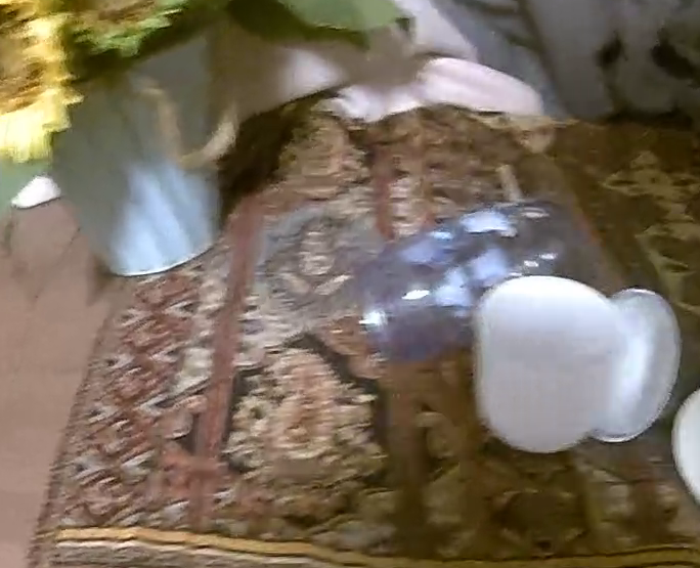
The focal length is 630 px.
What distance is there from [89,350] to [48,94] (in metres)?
0.188

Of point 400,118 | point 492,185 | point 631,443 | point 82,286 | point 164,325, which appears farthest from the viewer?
point 400,118

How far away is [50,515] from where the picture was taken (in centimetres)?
29.4

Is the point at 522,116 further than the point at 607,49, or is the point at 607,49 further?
the point at 522,116

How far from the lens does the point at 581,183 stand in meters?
0.493

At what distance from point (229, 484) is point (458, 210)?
0.270 metres

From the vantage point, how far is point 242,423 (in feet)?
1.082

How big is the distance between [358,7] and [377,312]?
8.65 inches

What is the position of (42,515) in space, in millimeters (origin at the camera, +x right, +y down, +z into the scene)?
(-168, 117, 294)

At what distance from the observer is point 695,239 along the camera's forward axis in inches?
17.01

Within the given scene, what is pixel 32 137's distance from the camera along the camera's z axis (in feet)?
0.924

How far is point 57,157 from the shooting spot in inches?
14.33

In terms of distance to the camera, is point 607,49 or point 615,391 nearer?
point 615,391

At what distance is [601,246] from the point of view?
42.8 cm

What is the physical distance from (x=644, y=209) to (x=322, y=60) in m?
0.278

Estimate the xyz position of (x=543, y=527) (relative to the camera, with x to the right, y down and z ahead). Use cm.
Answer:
(9.1, 10.8, 26.6)

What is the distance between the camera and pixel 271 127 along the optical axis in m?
0.540

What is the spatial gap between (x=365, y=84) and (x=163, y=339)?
0.936 ft

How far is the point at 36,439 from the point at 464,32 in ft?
1.543

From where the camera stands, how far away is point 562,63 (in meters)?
0.478

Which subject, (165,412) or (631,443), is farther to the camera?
(165,412)

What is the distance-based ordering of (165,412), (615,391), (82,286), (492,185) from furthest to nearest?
(492,185)
(82,286)
(165,412)
(615,391)

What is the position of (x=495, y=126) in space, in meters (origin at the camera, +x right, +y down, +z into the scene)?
(0.122, -0.138, 0.518)
